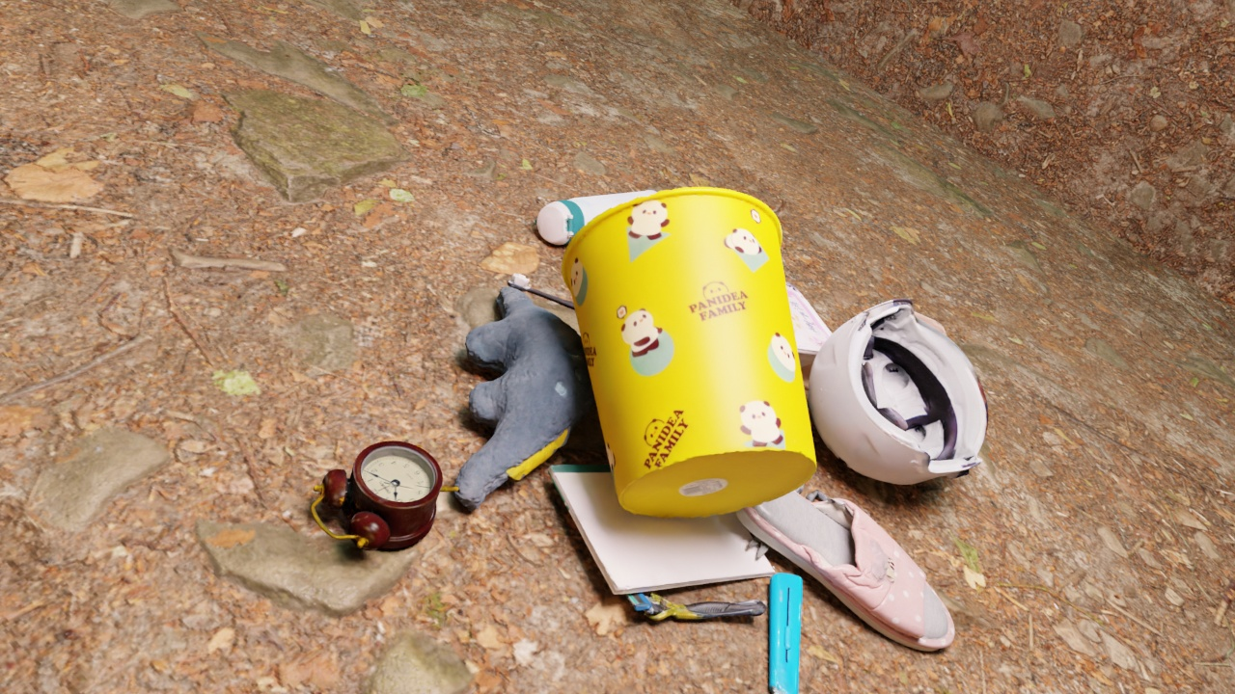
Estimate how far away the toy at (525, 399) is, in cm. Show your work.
Opposite edges: (504, 287), (490, 494)
Real span across the line of sight ~ 21.9 cm
Span in the image = sqrt((504 - 490)**2 + (494 - 287)**2) = 207 px
Focal length ~ 890 px
Distance from the camera = focal length * real span / span in the image = 890 * 21.9 / 207 = 94.2 cm
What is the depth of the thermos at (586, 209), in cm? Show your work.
Opposite edges: (553, 245), (650, 189)
Real span across the line of sight ~ 16.4 cm
Span in the image = sqrt((650 - 553)**2 + (245 - 189)**2) = 112 px
Distance from the camera = focal length * real span / span in the image = 890 * 16.4 / 112 = 130.3 cm
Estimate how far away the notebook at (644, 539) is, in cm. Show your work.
Opposite edges: (555, 486), (774, 568)
Real span across the line of sight ~ 23.1 cm
Span in the image = sqrt((774 - 555)**2 + (568 - 486)**2) = 234 px
Distance from the camera = focal length * real span / span in the image = 890 * 23.1 / 234 = 87.9 cm
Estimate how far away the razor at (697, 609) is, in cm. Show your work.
Opposite edges: (631, 603), (765, 611)
Real span across the line of sight ~ 12.4 cm
Span in the image = sqrt((765 - 631)**2 + (611 - 603)**2) = 134 px
Distance from the camera = focal length * real span / span in the image = 890 * 12.4 / 134 = 82.4 cm
